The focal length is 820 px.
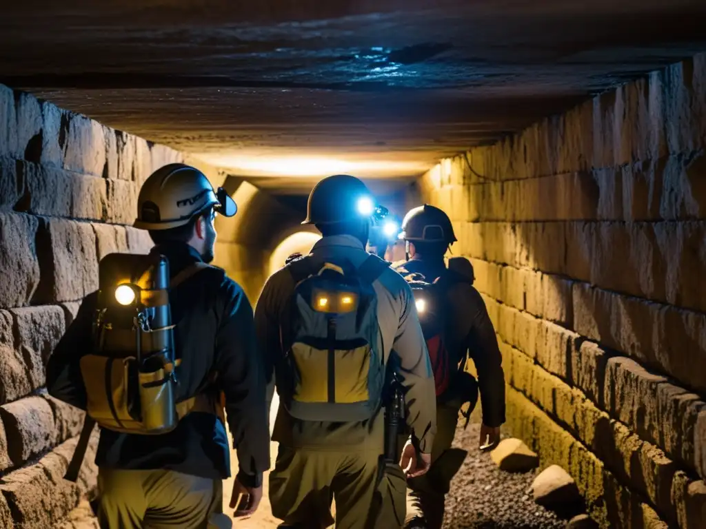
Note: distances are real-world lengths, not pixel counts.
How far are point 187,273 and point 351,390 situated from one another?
739 mm

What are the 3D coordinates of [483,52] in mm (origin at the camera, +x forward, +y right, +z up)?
(3395, 543, 881)

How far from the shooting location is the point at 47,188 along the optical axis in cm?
443

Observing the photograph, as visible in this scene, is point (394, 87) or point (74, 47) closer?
point (74, 47)

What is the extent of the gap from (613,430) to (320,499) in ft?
6.55

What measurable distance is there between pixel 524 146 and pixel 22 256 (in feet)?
12.4

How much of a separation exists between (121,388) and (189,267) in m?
0.48

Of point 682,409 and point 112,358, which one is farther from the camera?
point 682,409

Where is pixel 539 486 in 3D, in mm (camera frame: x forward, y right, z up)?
(5246, 1198, -1429)

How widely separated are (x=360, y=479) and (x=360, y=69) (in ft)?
5.96

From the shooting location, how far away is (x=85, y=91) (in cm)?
416

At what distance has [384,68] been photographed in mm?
3711

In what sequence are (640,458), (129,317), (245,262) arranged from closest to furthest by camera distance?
(129,317) < (640,458) < (245,262)

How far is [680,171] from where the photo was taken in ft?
11.7

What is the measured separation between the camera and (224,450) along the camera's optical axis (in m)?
2.77

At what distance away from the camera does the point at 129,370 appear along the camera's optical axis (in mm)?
2598

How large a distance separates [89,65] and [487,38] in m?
1.71

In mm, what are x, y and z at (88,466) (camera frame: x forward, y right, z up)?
(4836, -1566, -1199)

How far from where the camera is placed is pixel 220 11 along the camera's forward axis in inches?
103

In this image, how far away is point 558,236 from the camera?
215 inches

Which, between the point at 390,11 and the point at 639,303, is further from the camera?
the point at 639,303

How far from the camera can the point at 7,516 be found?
3.61m

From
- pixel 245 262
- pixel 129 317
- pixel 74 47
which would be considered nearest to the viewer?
pixel 129 317
